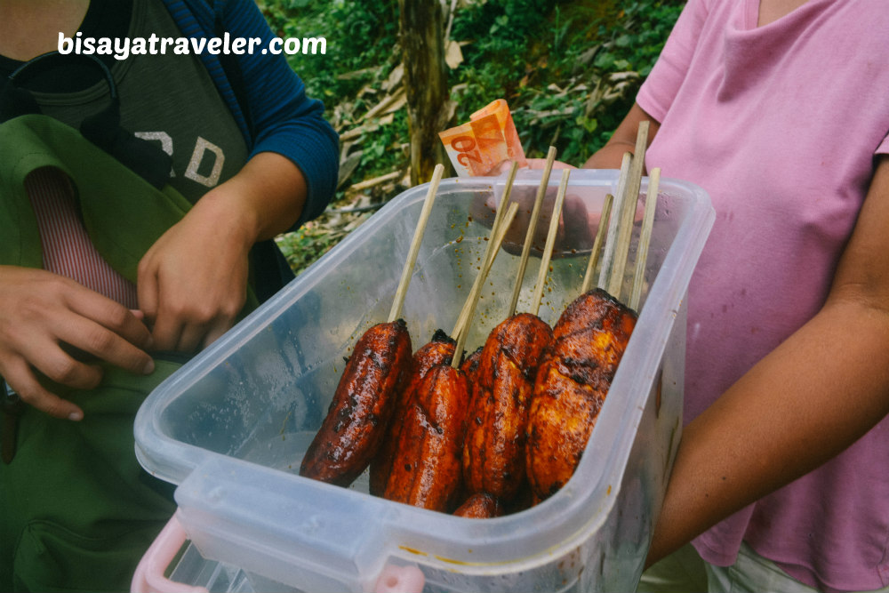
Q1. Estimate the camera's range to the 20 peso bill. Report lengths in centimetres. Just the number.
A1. 52

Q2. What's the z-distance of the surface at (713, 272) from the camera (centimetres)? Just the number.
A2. 45

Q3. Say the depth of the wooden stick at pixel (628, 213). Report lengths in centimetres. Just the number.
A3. 40

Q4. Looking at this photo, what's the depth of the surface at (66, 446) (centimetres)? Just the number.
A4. 41

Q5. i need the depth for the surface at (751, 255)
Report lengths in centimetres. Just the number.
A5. 42

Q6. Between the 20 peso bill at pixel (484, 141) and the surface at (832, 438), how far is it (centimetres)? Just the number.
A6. 33

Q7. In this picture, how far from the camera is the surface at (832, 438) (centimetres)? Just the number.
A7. 35

